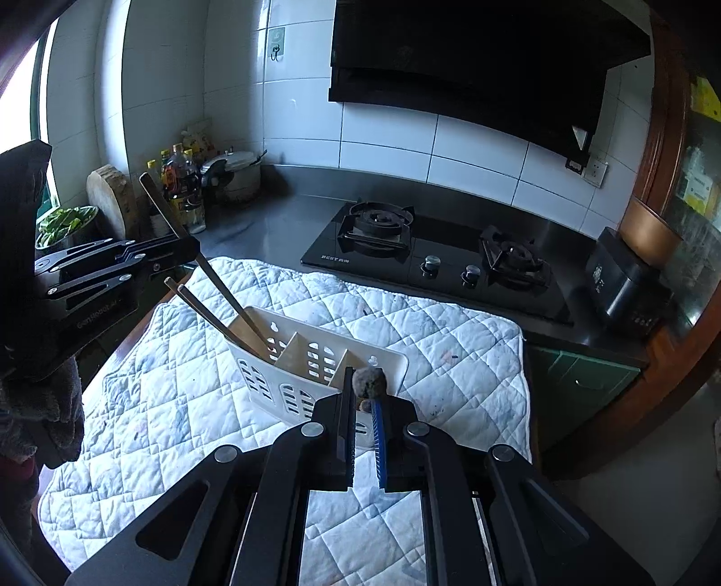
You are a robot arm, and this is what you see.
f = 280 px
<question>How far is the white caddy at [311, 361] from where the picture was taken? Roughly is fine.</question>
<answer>It's about 0.34 metres away.</answer>
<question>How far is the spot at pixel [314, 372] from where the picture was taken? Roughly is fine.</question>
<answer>It's about 0.35 metres away.</answer>
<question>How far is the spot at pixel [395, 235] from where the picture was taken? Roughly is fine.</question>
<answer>It's about 0.77 metres away.</answer>
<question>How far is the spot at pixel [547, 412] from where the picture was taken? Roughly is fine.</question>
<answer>It's about 0.73 metres away.</answer>
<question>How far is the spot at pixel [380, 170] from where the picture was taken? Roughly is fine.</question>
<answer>It's about 0.93 metres away.</answer>
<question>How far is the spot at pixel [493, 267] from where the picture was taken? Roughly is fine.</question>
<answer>It's about 0.71 metres away.</answer>
